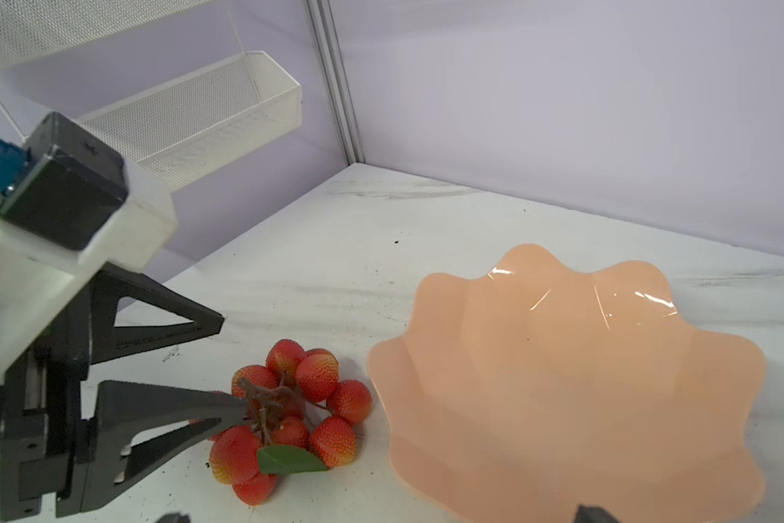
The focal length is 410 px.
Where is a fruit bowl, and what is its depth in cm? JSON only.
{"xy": [558, 397], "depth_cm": 32.6}
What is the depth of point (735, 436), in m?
0.234
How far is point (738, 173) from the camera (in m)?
0.407
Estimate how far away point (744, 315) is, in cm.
35.0
